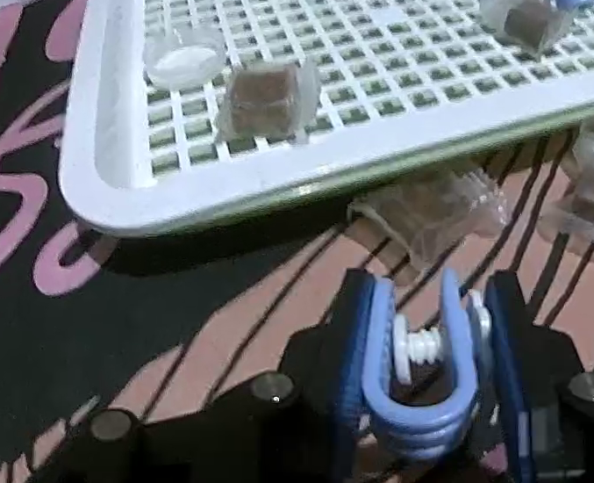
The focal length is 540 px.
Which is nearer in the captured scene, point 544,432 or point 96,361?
point 544,432

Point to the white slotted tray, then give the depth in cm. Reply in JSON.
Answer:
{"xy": [104, 201], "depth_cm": 16.5}

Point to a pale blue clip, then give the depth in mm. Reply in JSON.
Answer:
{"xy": [425, 428], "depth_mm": 96}

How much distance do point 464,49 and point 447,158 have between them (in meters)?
0.090

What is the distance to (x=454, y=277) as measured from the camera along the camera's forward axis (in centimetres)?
11.9

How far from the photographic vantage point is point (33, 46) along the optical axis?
0.309 metres

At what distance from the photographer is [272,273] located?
18.7 centimetres

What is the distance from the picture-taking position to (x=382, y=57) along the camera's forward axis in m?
0.245

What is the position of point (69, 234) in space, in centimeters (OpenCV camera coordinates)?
(-9.3, 0.0, 20.6)

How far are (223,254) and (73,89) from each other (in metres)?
0.095

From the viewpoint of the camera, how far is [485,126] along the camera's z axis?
0.551 ft

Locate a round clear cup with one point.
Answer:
(186, 63)

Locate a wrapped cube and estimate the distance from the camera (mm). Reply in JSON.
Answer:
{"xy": [261, 97], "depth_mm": 205}

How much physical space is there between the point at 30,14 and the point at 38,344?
270 mm

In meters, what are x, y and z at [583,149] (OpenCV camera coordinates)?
(0.112, -0.034, 0.188)

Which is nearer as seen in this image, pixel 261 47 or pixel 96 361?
pixel 96 361

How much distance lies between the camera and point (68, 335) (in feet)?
0.582

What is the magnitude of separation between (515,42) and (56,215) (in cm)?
23.1

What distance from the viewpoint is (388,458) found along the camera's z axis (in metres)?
0.142

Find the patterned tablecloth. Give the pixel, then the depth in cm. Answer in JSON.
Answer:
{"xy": [26, 254], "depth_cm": 20.1}

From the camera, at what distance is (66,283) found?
0.191m
